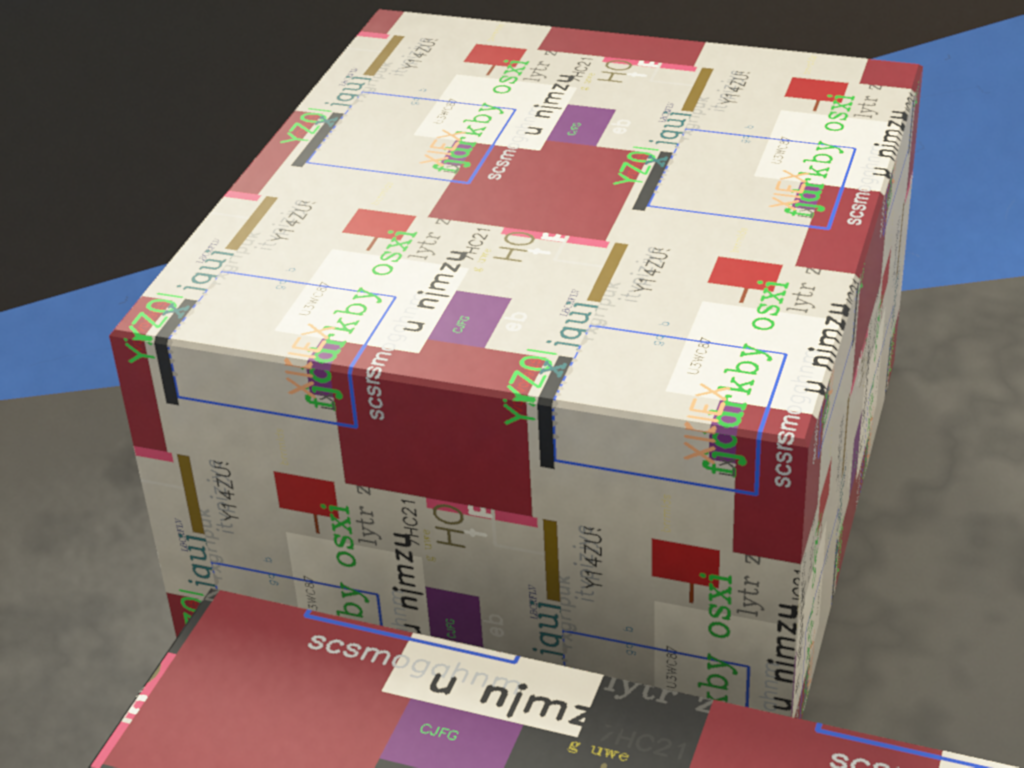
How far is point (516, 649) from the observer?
0.984 feet

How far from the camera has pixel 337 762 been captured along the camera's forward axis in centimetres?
24.7

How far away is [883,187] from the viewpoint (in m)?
0.309

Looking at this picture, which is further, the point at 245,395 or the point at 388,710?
the point at 245,395

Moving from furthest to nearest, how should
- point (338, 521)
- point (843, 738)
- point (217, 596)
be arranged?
point (338, 521), point (217, 596), point (843, 738)

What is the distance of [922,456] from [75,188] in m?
0.342

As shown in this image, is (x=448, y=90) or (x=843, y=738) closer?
(x=843, y=738)

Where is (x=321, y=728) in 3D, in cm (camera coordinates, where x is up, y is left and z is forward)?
(-4.7, 2.6, 25.2)

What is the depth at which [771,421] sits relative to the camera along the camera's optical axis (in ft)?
0.852

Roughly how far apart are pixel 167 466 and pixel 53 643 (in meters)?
0.053

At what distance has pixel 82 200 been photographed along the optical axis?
609mm

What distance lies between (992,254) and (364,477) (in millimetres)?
191

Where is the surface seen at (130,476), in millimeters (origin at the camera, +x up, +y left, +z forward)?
(-19, 77, 368)

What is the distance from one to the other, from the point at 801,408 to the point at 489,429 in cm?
4.6

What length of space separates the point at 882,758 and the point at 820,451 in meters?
0.049

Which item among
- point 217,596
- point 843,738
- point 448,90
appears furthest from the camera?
point 448,90

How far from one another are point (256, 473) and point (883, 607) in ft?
0.380

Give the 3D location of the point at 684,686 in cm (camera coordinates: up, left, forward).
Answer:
(-4.8, -2.8, 29.3)

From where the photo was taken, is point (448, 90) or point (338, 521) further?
point (448, 90)

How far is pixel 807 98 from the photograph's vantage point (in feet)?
1.095

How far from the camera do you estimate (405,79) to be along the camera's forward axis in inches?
13.66

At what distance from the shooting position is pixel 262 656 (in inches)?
10.38

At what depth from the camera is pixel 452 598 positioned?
0.297 meters
